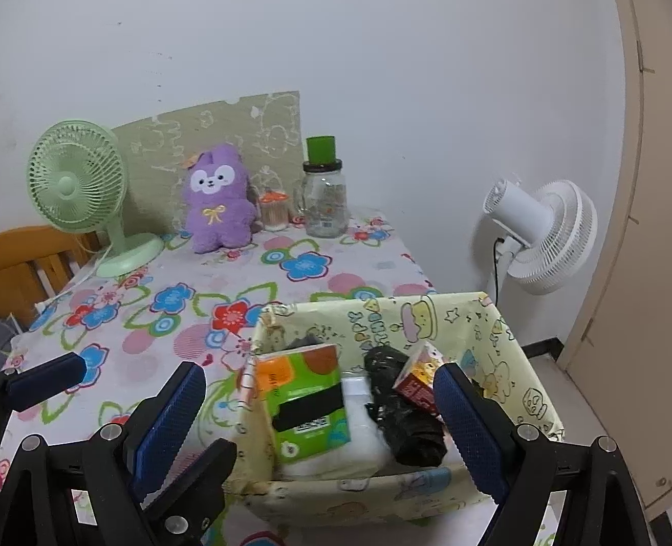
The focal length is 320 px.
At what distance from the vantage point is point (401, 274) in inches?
18.84

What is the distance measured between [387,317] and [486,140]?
0.655 metres

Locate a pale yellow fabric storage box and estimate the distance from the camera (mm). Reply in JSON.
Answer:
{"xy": [500, 340], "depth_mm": 218}

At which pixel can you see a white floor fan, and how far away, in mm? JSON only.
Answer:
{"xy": [541, 237], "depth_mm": 601}

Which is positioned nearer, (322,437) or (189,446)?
(322,437)

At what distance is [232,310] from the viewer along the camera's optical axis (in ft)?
1.374

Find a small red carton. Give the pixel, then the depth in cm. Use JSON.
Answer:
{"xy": [418, 380], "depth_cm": 19.8}

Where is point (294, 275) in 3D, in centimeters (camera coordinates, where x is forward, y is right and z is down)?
(48.8, -6.4, 0.4)

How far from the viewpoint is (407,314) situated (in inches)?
10.23

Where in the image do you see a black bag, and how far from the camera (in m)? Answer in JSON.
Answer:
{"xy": [403, 416], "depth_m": 0.208}

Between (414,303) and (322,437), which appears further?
(414,303)

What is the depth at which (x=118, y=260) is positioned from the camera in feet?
1.760

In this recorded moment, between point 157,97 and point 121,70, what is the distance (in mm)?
128

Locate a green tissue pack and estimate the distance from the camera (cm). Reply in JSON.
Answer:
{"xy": [306, 401], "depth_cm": 18.9}

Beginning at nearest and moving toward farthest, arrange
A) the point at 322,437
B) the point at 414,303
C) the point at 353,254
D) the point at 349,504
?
1. the point at 349,504
2. the point at 322,437
3. the point at 414,303
4. the point at 353,254

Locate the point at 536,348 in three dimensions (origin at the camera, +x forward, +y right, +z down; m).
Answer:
(1.161, 0.891, 0.323)

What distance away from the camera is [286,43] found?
1.719ft

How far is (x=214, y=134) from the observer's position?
1.970 ft

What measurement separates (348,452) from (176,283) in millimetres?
420

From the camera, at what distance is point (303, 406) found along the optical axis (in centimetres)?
18.7

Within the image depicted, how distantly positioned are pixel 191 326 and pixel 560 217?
740mm

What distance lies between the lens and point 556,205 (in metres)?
0.585
